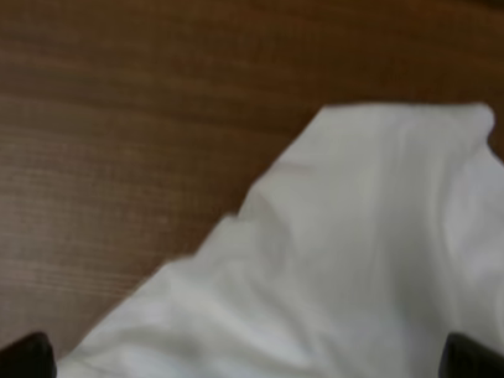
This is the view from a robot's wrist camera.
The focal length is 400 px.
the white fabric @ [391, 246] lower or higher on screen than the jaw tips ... higher
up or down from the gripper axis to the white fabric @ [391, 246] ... down
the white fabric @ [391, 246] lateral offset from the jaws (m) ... 0.07 to the right
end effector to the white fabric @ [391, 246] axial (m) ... 0.10
